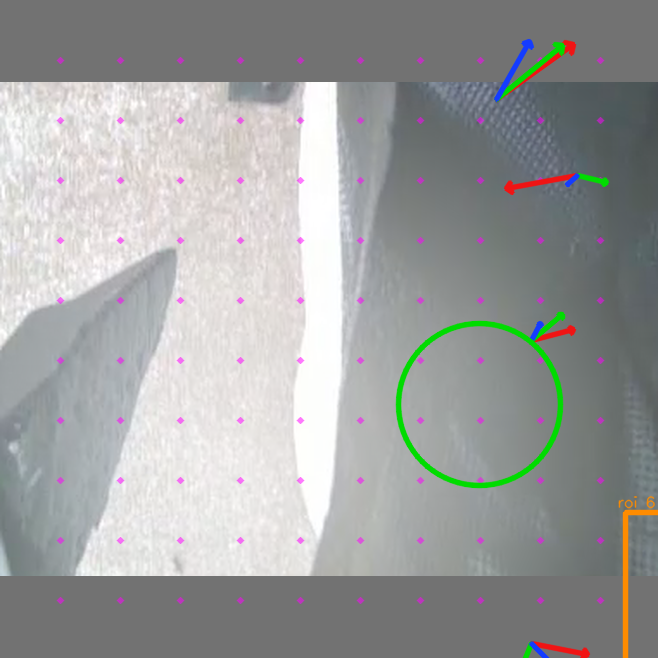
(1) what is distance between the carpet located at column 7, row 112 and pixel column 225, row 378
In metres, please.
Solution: My estimate is 0.188 m.
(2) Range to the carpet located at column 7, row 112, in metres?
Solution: 0.351 m or so.
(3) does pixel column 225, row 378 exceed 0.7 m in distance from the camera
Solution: No
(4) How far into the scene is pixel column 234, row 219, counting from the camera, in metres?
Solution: Estimated at 0.366 m.
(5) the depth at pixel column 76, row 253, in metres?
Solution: About 0.345 m.
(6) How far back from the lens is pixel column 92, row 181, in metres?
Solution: Around 0.354 m.
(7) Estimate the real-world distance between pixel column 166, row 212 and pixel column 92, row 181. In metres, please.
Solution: Around 0.048 m.
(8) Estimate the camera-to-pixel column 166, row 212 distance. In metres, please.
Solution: 0.359 m.
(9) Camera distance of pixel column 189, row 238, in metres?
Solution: The depth is 0.359 m.
